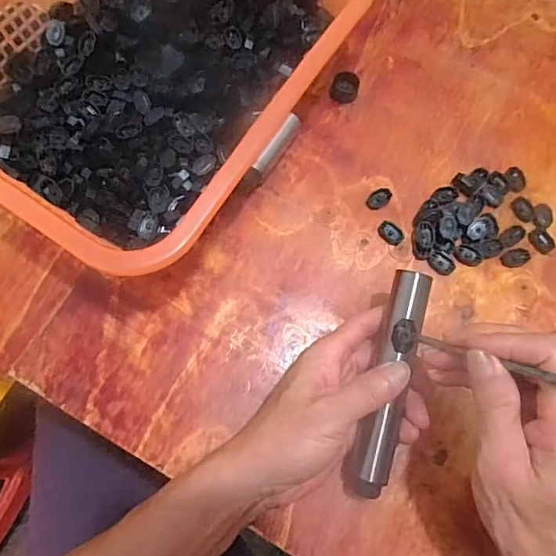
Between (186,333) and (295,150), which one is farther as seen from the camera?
(295,150)

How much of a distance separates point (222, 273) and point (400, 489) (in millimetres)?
206

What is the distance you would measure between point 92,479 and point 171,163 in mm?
356

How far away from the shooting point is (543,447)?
10.02 inches

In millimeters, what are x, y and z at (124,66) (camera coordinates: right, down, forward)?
(-134, -184, 411)

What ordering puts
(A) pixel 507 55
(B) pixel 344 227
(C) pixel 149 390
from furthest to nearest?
(A) pixel 507 55, (B) pixel 344 227, (C) pixel 149 390

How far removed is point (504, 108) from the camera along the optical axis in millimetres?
453

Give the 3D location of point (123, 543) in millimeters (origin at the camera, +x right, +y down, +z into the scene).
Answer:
(-94, 159, 310)

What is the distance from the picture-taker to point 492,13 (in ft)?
1.583

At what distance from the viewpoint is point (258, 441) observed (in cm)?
30.8

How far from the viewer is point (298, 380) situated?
32.2 cm

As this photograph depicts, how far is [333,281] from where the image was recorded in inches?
15.88

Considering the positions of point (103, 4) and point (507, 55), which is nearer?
point (103, 4)

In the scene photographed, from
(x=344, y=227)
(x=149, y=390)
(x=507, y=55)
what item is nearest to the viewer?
(x=149, y=390)

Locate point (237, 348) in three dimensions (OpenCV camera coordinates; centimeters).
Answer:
(-3.1, 5.4, 38.6)

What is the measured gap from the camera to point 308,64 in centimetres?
35.8

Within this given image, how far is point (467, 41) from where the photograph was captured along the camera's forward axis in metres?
0.472

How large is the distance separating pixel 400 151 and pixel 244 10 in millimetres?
187

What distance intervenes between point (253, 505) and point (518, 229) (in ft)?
0.985

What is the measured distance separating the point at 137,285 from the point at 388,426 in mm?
219

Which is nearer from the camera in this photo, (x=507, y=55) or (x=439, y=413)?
(x=439, y=413)

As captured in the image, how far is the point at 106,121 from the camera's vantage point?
39.7 centimetres

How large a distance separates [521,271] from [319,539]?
259 millimetres
